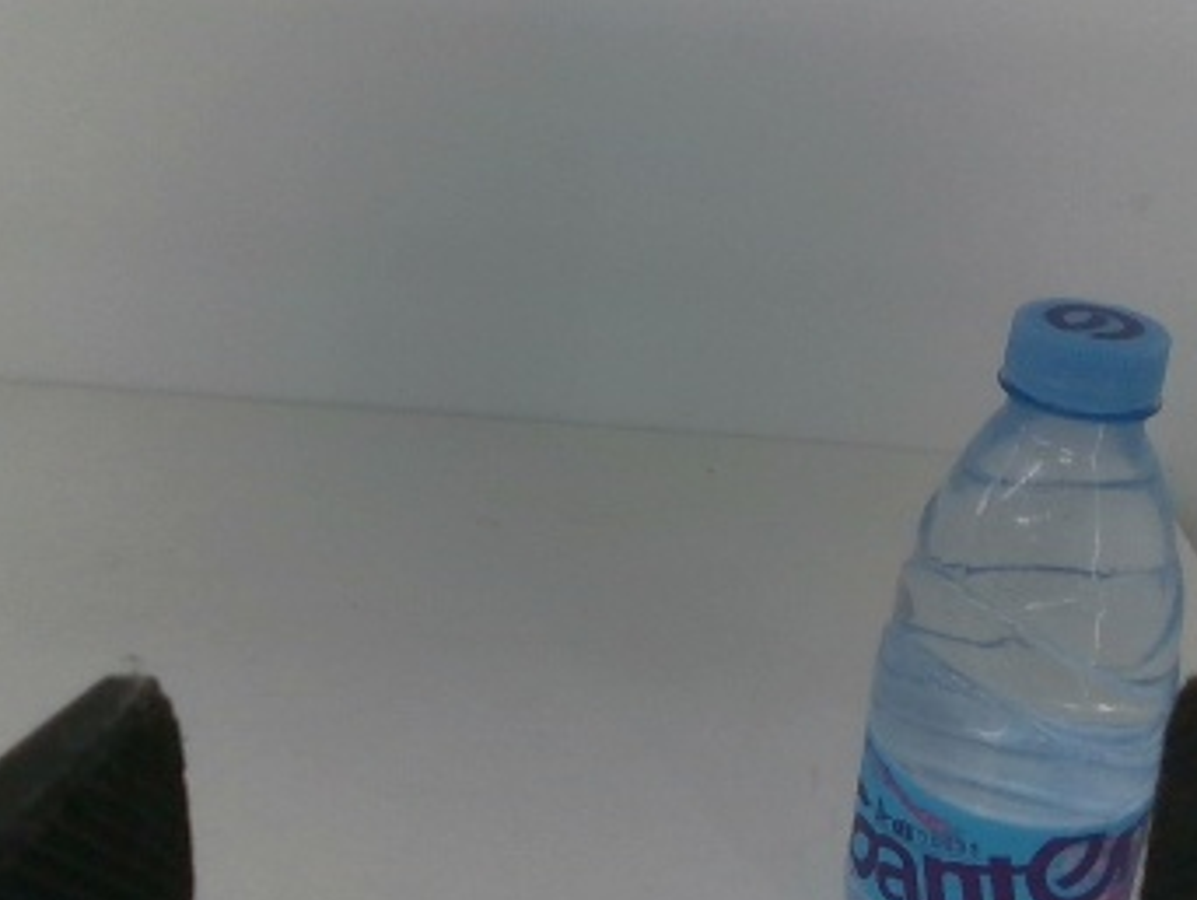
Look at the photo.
Q1. Compared with the blue cap at pixel (x=1090, y=351), does the bottle at pixel (x=1027, y=656) have more room between it and the photo's top edge?
[A] no
[B] yes
A1. B

Q2. After exchanging the two side halves of this picture, would the right half contain the bottle at pixel (x=1027, y=656)?
[A] yes
[B] no
A2. B

